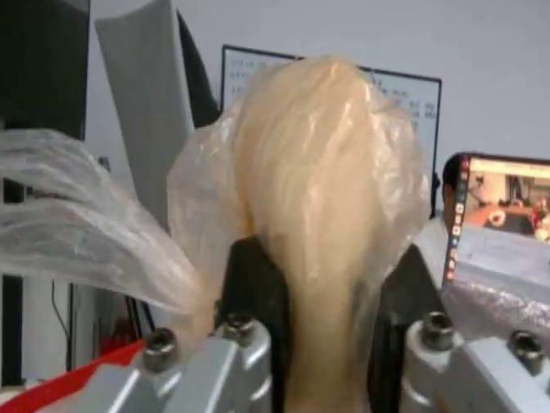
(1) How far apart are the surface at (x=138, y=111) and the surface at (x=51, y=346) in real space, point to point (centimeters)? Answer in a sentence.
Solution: The surface at (x=138, y=111) and the surface at (x=51, y=346) are 81.9 centimeters apart.
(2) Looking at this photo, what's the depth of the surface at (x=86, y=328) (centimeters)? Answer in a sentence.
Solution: The camera is separated from the surface at (x=86, y=328) by 215.1 centimeters.
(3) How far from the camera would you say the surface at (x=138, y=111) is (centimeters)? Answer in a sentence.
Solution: From the lens, the surface at (x=138, y=111) is about 167.5 centimeters away.
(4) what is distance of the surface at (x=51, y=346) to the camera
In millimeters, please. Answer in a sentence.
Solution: The camera is separated from the surface at (x=51, y=346) by 1681 millimeters.
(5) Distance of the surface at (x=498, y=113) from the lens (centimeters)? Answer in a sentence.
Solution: The distance between the lens and the surface at (x=498, y=113) is 306.7 centimeters.
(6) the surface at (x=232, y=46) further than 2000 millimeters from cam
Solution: yes
